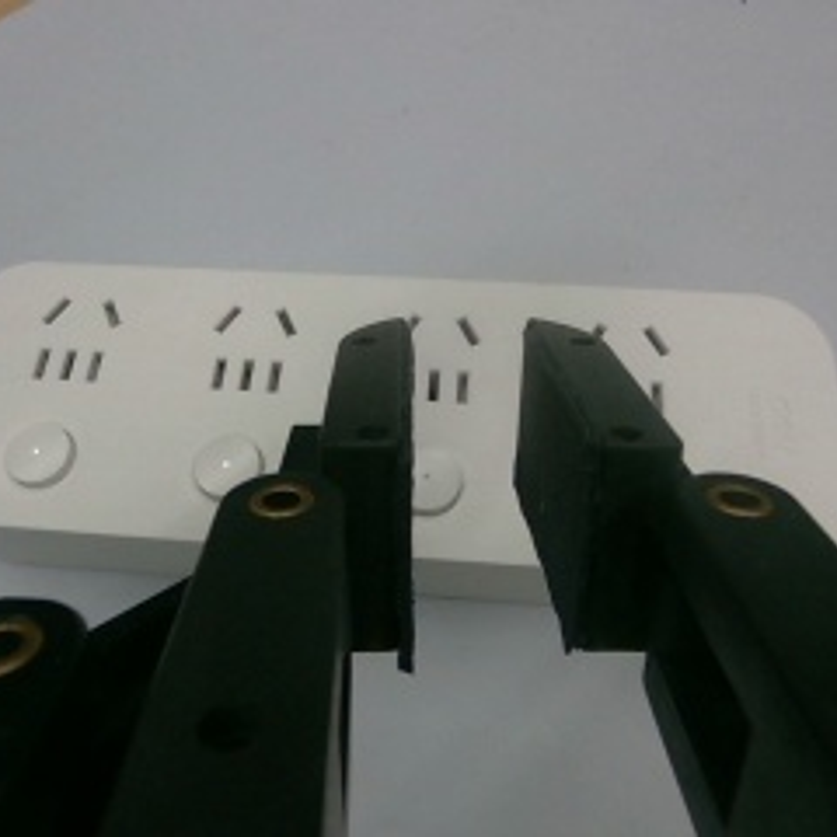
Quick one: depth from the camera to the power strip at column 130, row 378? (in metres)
roughly 0.170 m
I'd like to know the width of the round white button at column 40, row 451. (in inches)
roughly 0.6 in
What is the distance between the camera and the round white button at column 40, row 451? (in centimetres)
roughly 16.1 cm
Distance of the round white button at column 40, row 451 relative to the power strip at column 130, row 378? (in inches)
roughly 1.0 in
